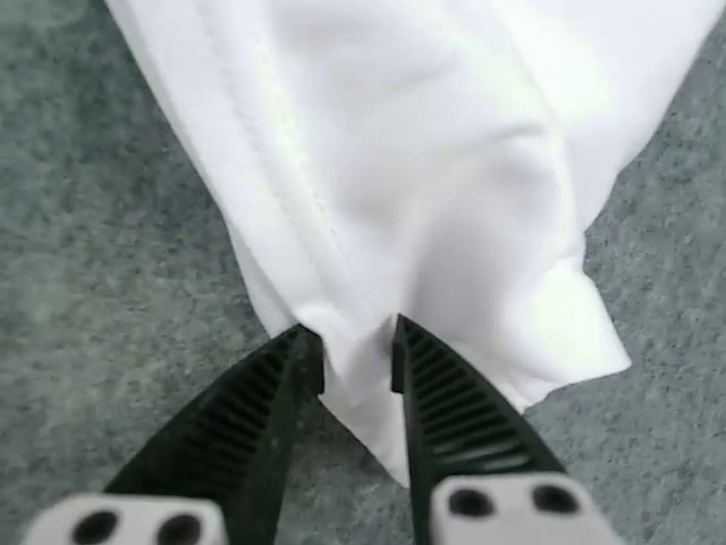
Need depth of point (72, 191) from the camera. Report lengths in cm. 11.0
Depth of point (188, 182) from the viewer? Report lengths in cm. 11.6
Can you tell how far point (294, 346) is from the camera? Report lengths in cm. 12.0
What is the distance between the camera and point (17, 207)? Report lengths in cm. 10.8
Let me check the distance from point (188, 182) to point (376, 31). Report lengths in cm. 5.3
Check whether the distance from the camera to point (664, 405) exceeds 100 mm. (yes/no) yes
